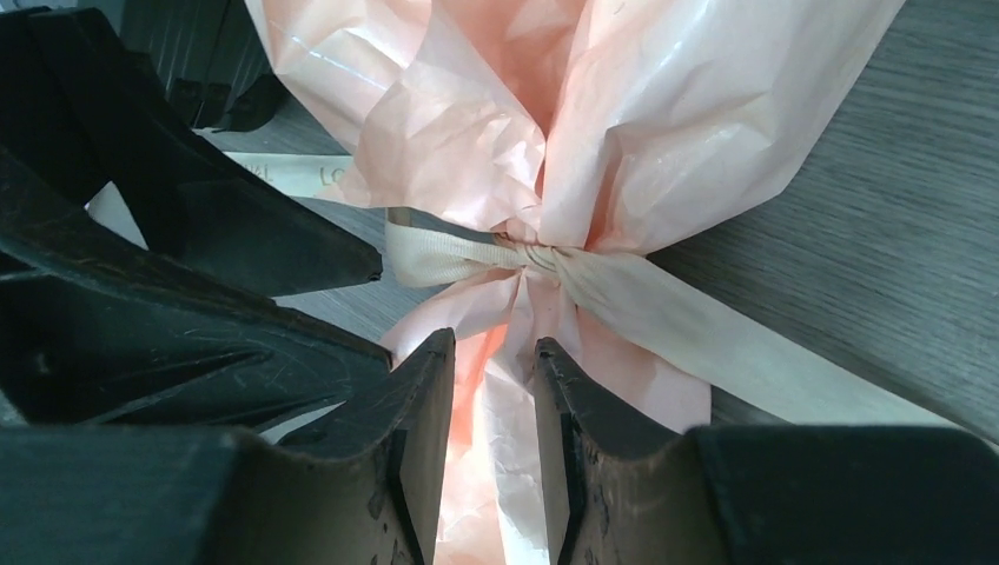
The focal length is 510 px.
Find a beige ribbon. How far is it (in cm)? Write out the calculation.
Pixel: (647, 305)
Edge pixels: (386, 222), (955, 424)
Apparent size = √((955 - 386)² + (424 - 222)²) = 604 px
Real size ≈ 18.8 cm
Distance = focal length · real size / apparent size = 510 · 18.8 / 604 = 15.9 cm
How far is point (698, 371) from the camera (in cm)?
16.9
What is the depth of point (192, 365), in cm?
13.3
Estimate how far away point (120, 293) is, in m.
0.108
